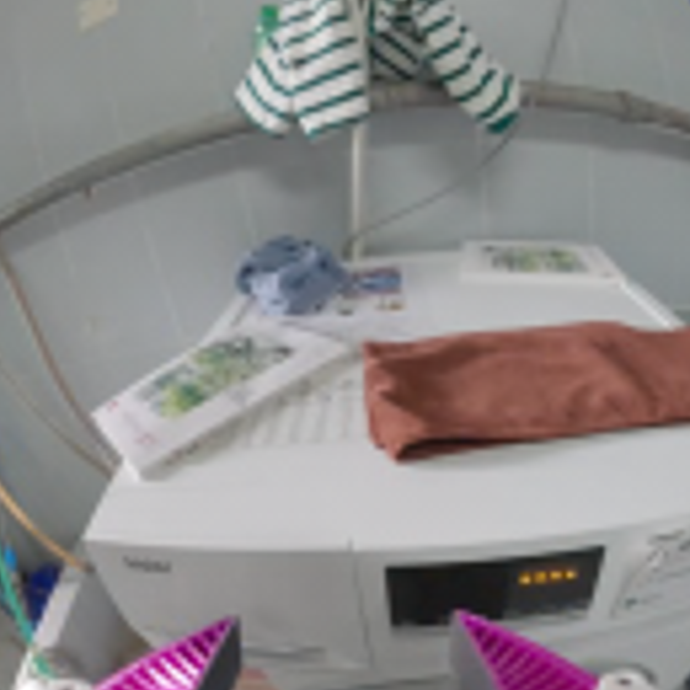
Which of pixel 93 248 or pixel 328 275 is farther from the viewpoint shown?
pixel 93 248

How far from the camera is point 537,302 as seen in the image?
21.24 inches

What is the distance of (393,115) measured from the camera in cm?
69.7

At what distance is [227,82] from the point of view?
0.690 meters

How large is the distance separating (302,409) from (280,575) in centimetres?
15.6

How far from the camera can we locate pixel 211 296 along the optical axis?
85.7cm

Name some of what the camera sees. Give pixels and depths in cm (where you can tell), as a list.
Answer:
- towel (548, 382): 35.5 cm
- small lit orange display (548, 580): 24.6 cm
- washing machine (484, 585): 25.0 cm
- striped green-and-white garment (371, 45)
- pole (361, 184): 67.9 cm

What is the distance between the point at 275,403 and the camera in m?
0.409

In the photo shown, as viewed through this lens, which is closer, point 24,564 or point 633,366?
point 633,366

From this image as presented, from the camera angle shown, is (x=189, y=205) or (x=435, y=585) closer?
(x=435, y=585)

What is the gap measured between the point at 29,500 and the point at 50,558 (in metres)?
0.267

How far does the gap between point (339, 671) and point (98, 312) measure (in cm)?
84.1

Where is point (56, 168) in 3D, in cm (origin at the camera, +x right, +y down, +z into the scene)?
(-56.4, -39.1, 75.9)

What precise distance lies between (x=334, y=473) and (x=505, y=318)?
0.296m

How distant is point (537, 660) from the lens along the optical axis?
3.80 inches

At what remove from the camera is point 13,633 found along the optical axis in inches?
42.94

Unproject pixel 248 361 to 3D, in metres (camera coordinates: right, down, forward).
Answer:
(-0.098, 0.014, 0.473)

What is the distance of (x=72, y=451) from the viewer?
1060mm
